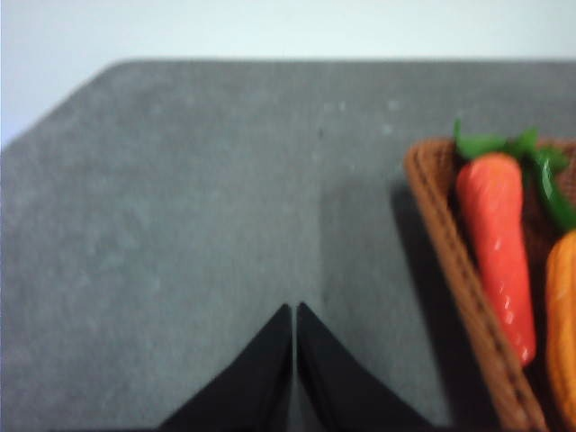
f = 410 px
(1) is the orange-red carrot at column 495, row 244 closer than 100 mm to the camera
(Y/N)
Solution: N
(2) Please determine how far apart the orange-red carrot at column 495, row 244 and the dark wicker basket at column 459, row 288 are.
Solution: About 68 mm, straight-line.
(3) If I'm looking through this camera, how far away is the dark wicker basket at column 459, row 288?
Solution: About 193 mm.
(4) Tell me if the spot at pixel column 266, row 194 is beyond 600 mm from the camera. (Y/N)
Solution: N
